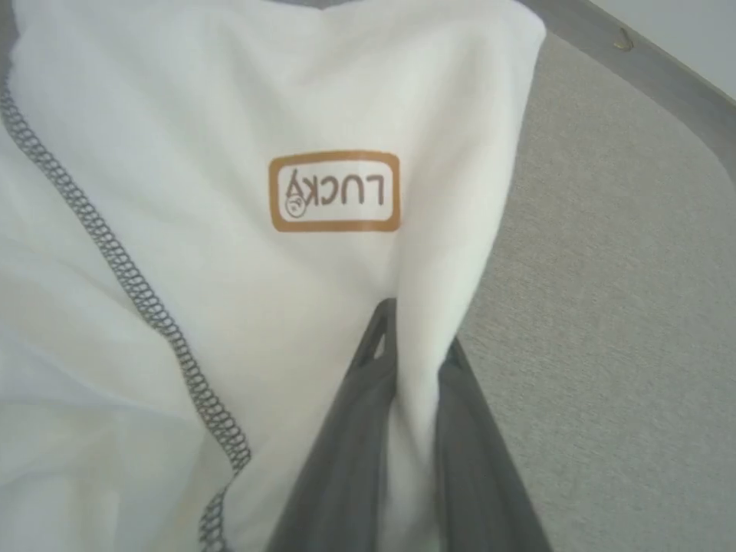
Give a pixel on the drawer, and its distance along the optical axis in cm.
no drawer visible

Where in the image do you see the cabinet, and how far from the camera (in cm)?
not in this picture

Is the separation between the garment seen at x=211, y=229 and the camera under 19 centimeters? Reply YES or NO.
YES

